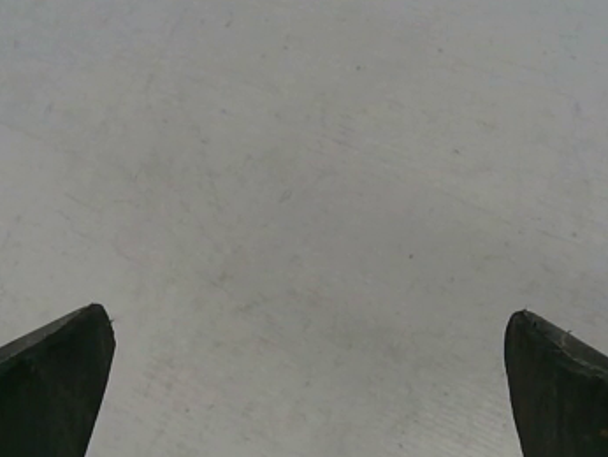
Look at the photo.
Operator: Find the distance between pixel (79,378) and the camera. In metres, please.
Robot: 0.136
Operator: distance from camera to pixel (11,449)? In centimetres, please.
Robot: 10.7
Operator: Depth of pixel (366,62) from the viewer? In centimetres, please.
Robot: 39.1
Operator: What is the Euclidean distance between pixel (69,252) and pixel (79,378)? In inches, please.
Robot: 10.2
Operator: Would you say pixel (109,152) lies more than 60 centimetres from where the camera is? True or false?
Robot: false
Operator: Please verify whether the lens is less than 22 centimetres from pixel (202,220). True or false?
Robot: false
